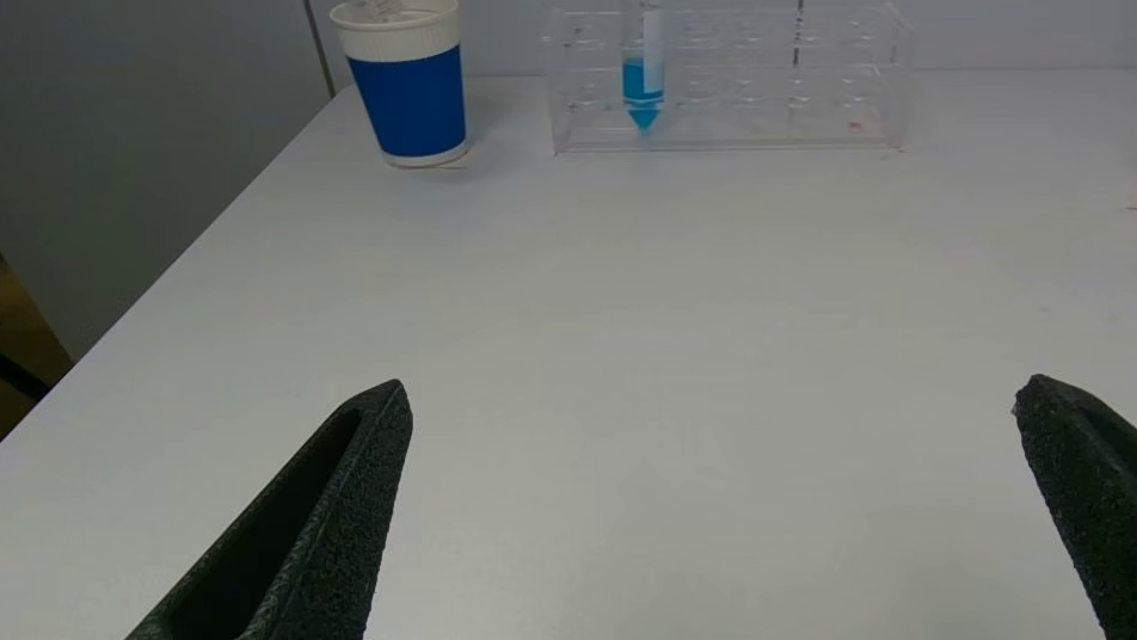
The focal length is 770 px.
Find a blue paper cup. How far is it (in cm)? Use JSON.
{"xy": [411, 79], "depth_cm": 48.2}
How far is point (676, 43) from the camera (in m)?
0.546
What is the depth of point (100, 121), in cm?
74.3
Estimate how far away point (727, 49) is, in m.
0.554
